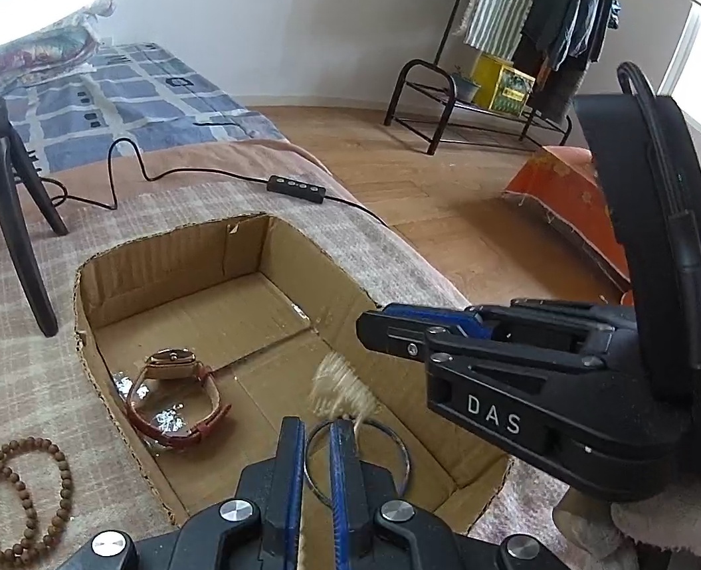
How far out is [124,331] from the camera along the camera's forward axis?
26.5 cm

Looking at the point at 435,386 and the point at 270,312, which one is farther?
the point at 270,312

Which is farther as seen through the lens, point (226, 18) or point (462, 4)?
point (462, 4)

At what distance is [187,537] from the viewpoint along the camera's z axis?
0.208ft

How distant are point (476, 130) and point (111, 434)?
2.614 m

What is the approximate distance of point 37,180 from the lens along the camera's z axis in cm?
26.9

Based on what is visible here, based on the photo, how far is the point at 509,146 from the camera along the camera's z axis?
2.407 meters

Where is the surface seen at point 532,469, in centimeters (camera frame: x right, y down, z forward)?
(15.1, 14.4, 28.4)

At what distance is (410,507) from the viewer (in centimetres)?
7.6

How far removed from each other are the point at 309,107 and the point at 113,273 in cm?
180.2

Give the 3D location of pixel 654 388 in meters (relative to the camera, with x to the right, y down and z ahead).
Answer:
(0.085, 0.025, 0.088)

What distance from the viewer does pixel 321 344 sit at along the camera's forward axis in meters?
0.313

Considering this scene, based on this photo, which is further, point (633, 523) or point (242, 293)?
point (242, 293)

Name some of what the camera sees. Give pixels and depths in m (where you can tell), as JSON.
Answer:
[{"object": "blurred pearl necklace", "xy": [339, 388]}, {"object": "open cardboard box", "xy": [173, 260], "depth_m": 0.286}, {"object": "red-strapped watch", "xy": [181, 400], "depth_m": 0.239}, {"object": "thin metal bangle", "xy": [399, 444]}]

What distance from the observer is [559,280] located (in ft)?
4.163

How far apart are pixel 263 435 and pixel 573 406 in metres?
0.197

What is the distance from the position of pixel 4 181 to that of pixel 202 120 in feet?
1.585

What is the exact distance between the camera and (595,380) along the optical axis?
0.335 ft
